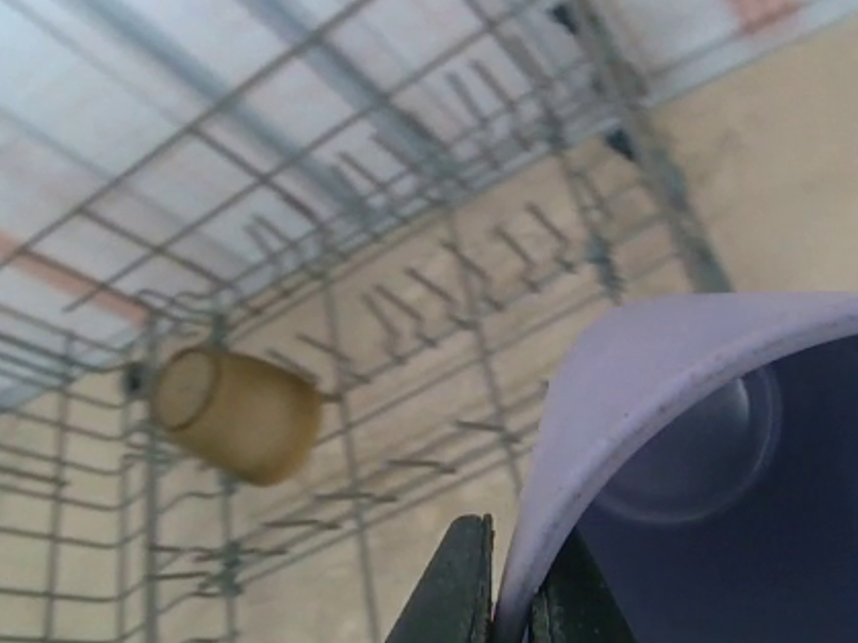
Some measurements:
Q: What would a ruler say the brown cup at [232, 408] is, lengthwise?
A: Looks like 9.5 centimetres.
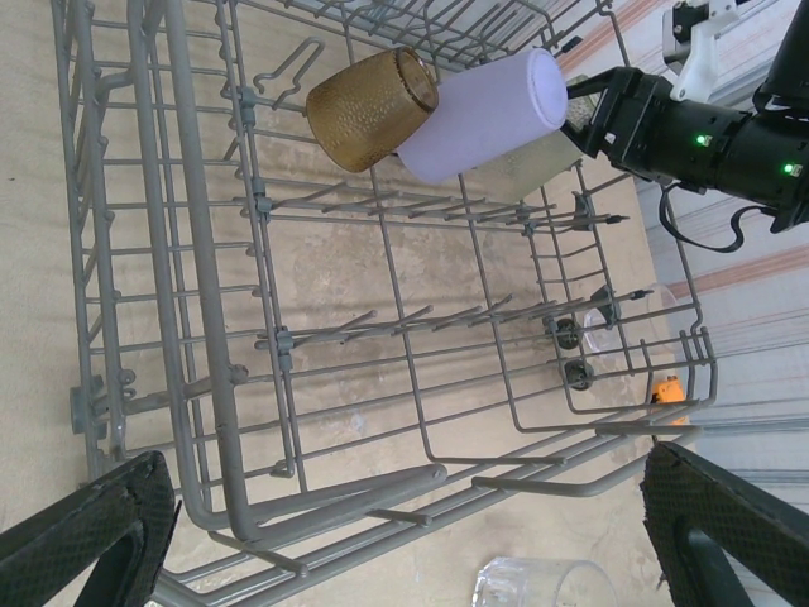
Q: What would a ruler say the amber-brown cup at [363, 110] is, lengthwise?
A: Looks like 9.6 centimetres.
